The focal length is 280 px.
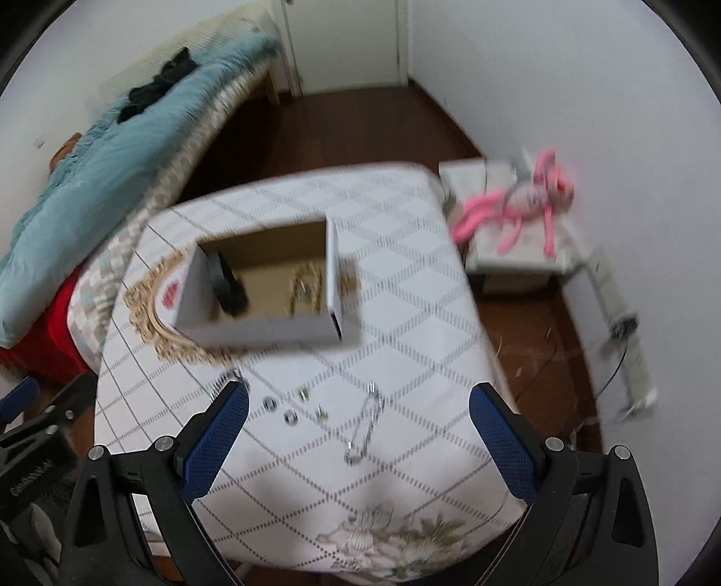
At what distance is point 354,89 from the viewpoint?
5.585ft

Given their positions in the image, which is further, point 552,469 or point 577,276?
point 577,276

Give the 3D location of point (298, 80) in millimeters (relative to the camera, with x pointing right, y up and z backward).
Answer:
(-472, 1762, -1601)

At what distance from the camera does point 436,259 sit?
0.34 m

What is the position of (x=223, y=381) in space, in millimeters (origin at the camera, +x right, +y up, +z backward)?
(-157, -87, -289)

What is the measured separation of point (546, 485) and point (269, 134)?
185.6 centimetres

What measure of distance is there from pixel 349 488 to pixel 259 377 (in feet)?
0.50

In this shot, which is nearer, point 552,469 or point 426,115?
point 552,469

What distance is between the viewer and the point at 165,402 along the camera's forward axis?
278mm

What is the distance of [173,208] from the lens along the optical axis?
455 mm

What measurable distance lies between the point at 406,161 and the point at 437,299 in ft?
3.56

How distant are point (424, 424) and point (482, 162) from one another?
0.86 metres

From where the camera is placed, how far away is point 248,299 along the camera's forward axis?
1.100 feet

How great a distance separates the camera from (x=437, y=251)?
34.9 centimetres

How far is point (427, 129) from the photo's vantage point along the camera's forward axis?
4.310 ft

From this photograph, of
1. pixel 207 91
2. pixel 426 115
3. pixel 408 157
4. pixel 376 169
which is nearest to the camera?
pixel 376 169

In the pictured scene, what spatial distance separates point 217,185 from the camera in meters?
1.20

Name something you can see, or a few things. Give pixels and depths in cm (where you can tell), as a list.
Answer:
- pink plush toy [523,203]: 64.0 cm
- open cardboard box [266,332]: 27.3 cm
- thin silver chain [363,431]
- black watch [228,284]: 29.9 cm
- bead bracelet [307,289]
- power strip [637,367]
